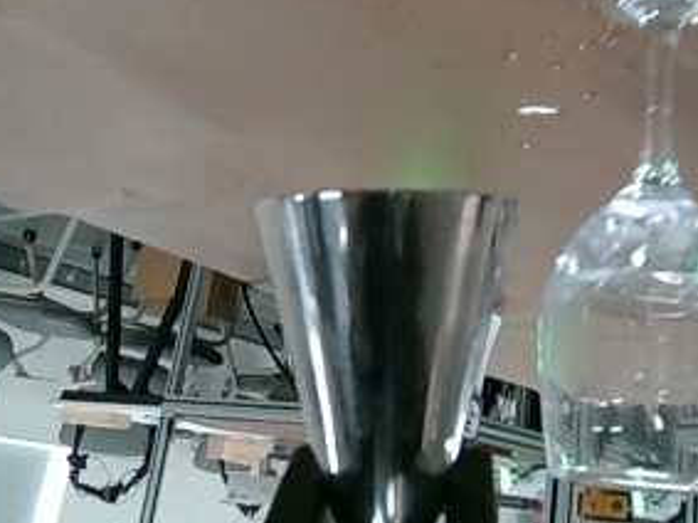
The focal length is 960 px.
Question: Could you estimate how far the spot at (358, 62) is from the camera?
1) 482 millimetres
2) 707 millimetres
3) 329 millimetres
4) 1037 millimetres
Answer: 1) 482 millimetres

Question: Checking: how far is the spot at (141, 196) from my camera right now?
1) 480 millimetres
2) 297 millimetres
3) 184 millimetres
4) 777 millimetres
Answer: 4) 777 millimetres

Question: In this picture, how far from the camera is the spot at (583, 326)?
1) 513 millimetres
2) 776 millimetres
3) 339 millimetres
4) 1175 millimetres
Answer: 3) 339 millimetres

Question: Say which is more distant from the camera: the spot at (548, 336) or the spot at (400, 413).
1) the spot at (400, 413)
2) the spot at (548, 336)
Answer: 2) the spot at (548, 336)

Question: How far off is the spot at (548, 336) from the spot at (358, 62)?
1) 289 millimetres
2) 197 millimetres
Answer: 2) 197 millimetres

